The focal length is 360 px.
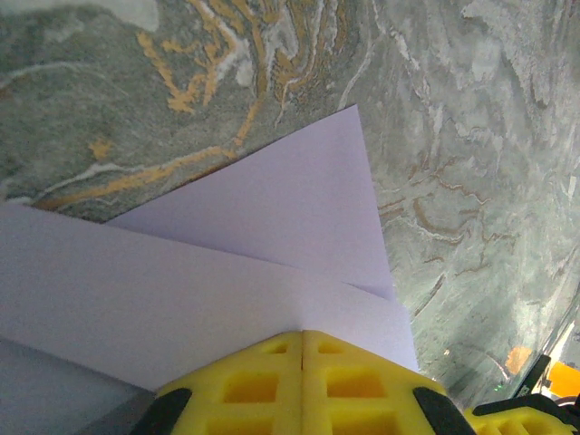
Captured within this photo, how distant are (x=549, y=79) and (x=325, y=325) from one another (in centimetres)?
18.4

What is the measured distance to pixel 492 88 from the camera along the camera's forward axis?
13.9cm

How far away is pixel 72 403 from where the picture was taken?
58 mm

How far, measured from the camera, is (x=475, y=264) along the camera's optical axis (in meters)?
0.176

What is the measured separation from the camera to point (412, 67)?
99 mm

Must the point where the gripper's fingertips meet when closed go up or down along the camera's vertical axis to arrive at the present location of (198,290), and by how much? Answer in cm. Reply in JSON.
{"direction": "up", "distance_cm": 2.1}

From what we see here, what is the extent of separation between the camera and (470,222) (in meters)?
0.158

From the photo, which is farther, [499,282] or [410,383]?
[499,282]

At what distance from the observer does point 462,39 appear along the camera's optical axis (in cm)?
11.4

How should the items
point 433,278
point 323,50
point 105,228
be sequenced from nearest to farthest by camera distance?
point 105,228 → point 323,50 → point 433,278

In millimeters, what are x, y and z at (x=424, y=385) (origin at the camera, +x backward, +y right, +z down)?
(-64, 23, 30)

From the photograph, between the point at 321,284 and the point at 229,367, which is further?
the point at 321,284

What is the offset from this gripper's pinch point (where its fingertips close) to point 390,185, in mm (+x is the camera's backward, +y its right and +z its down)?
(-13, 27, -45)

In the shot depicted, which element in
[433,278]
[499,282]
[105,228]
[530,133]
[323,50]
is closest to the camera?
[105,228]

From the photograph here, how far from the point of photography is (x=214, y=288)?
0.070 metres

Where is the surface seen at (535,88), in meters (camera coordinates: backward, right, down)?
(-0.173, 0.119, -0.064)

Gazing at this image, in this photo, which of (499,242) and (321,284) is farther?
(499,242)

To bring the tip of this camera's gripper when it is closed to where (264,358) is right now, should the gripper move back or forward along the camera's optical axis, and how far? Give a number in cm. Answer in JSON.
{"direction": "back", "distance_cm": 1.8}

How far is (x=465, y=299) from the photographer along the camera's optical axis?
0.587 feet

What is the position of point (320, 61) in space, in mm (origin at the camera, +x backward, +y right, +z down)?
(-76, 6, -34)

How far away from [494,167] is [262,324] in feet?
0.446

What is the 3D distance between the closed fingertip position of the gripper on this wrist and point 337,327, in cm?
1.3

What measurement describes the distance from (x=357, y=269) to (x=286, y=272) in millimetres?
28

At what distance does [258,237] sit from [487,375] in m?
0.257

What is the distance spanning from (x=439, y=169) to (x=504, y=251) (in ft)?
0.376

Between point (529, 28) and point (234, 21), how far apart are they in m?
0.149

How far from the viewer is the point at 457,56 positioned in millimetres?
114
